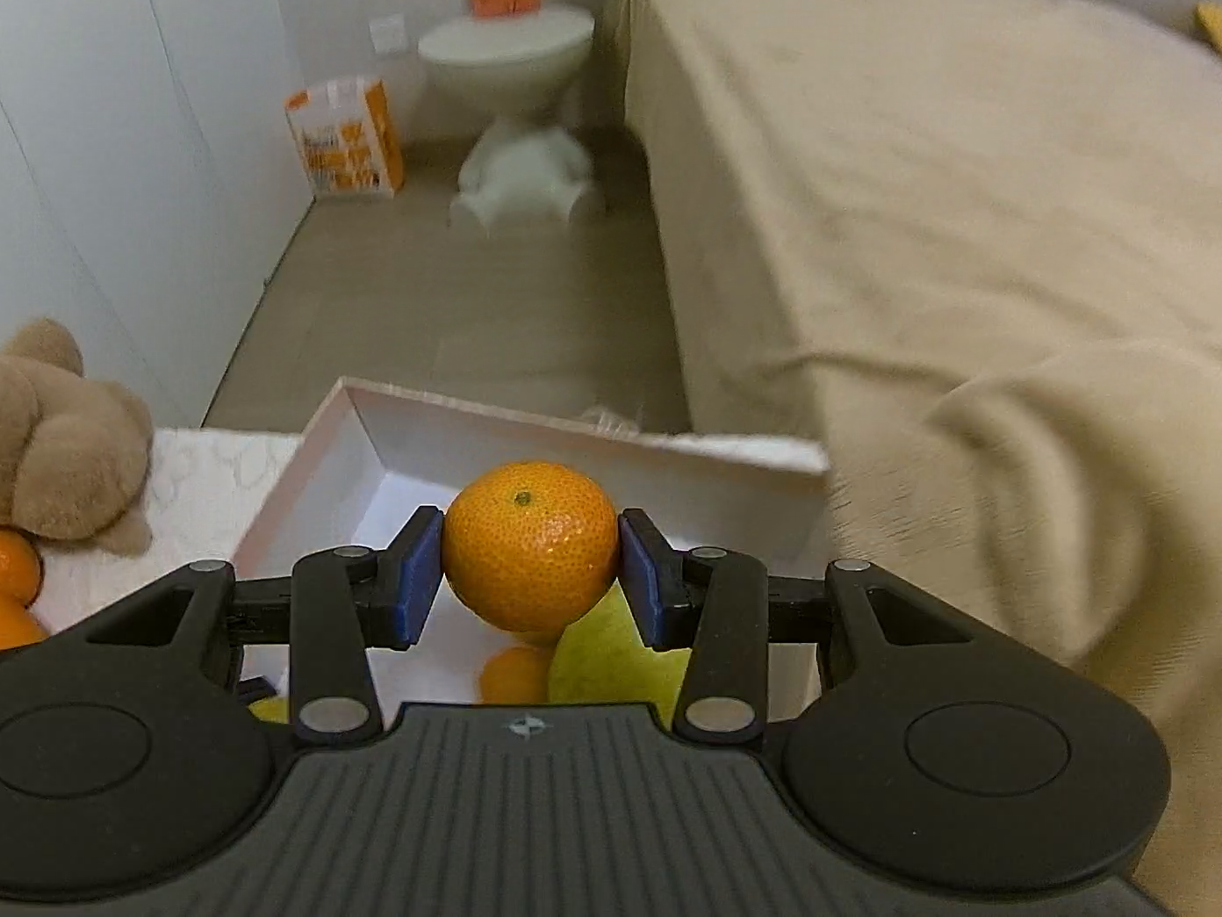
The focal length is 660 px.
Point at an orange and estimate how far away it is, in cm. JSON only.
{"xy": [530, 543], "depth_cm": 11.5}
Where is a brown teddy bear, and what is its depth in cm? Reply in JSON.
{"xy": [2, 443], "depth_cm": 23.0}
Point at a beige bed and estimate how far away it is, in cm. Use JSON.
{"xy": [914, 169], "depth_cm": 38.7}
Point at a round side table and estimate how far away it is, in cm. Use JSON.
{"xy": [506, 47], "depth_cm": 110.3}
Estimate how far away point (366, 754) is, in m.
0.05
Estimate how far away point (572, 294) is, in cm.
118.1
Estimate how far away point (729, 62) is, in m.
0.58
